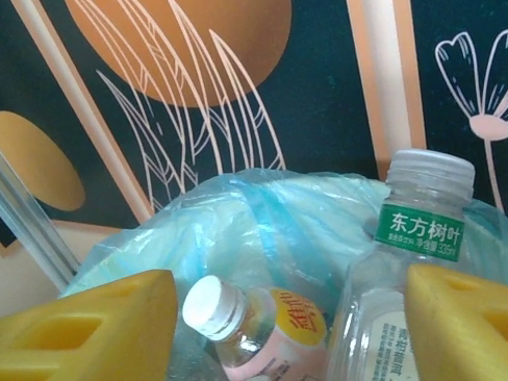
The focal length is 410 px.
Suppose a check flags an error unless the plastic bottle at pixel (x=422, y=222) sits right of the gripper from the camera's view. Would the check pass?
yes
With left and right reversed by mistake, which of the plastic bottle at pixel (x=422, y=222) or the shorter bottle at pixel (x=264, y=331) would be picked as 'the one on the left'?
the plastic bottle
